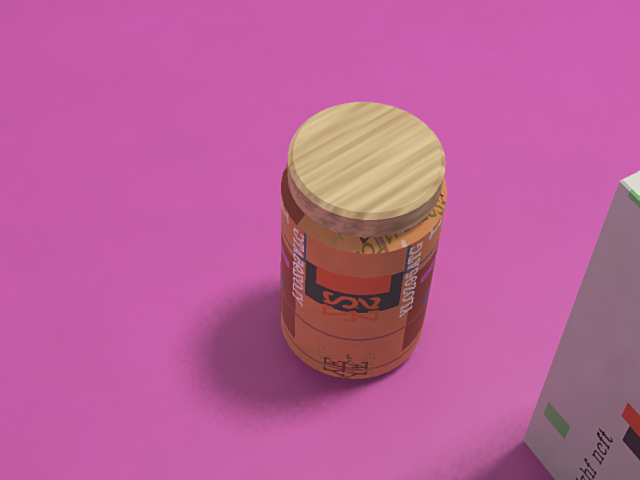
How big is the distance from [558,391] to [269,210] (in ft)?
0.64

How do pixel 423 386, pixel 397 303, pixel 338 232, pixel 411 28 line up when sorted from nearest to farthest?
pixel 338 232 < pixel 397 303 < pixel 423 386 < pixel 411 28

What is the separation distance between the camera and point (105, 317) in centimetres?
53.8

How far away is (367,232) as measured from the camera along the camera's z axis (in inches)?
16.97

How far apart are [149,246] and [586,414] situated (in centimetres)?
23.9

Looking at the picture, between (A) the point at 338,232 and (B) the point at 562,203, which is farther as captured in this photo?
(B) the point at 562,203

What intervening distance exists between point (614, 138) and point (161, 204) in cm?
25.4

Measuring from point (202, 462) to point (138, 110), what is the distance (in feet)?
0.73

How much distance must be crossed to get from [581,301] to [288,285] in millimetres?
135

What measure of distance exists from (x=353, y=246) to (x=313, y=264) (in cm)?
2.5

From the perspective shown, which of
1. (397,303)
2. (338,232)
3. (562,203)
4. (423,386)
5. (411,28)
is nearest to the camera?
(338,232)

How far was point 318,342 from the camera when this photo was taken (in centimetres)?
49.7

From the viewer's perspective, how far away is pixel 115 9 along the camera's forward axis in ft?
2.21

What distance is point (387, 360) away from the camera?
1.666ft

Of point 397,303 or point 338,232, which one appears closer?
point 338,232

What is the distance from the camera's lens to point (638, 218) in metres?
0.36

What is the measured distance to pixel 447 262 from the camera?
564 millimetres

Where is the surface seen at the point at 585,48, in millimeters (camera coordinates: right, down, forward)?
(160, -115, 665)

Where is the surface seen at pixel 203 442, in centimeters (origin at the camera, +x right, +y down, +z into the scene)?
(-5.2, 9.1, 49.8)

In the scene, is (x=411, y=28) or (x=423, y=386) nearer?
(x=423, y=386)

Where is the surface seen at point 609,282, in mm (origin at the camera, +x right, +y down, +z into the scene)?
(102, 15, 390)

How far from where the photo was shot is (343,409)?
511 mm

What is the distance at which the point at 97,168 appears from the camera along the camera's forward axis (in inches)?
23.47
